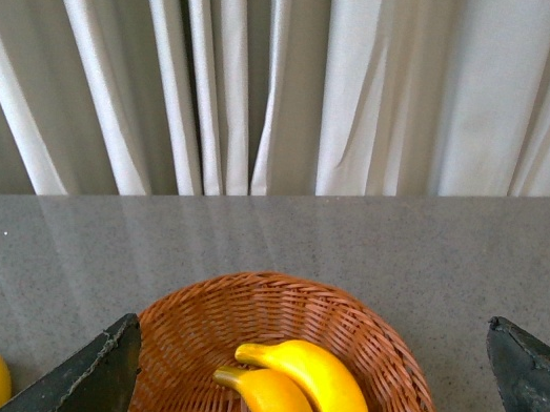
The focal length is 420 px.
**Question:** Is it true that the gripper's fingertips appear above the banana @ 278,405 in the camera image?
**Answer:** yes

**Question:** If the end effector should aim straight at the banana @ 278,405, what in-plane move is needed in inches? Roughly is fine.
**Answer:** left: 0; down: 7

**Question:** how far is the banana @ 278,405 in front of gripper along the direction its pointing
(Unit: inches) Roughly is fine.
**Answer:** 4

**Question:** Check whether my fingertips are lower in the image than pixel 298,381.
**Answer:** no

